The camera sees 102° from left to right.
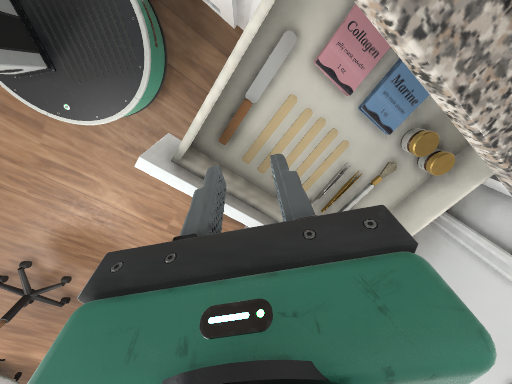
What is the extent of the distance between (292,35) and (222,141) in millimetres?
195

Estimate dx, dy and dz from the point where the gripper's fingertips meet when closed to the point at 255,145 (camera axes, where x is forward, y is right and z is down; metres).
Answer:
(0.231, 0.006, -0.072)

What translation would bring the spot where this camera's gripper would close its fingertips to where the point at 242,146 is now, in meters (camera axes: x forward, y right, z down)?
(0.232, -0.019, -0.070)

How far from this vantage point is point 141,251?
0.08m

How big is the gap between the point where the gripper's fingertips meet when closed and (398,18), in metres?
0.20

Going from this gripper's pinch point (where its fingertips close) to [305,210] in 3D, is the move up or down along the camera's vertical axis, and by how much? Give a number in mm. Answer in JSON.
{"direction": "down", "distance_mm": 25}

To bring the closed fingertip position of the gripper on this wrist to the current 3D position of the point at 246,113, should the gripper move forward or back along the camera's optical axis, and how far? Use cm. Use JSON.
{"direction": "forward", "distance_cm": 19.4}

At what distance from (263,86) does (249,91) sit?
0.080ft

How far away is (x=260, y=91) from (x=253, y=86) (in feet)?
0.04

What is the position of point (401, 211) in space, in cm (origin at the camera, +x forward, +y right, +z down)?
(47.4, 33.3, 4.5)

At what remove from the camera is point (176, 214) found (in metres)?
1.35

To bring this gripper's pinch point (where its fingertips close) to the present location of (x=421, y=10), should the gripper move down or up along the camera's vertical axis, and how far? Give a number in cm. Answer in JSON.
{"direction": "up", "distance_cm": 14.5}

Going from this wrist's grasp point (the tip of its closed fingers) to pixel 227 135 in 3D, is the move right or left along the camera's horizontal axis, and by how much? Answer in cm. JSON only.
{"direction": "left", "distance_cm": 4.4}

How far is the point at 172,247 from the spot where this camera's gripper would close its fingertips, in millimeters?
96

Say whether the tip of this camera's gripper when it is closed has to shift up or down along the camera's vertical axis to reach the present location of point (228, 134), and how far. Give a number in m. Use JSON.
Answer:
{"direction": "up", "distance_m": 0.086}

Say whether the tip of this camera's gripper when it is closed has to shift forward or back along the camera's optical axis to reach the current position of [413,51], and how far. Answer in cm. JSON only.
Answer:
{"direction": "forward", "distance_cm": 3.9}

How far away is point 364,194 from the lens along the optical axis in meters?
0.46

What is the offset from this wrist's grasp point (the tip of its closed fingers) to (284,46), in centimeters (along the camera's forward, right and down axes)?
(15.3, 5.0, -20.6)

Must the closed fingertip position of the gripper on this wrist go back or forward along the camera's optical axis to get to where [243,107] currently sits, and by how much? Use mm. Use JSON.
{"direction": "forward", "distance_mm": 187}

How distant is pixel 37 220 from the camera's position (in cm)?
129.6
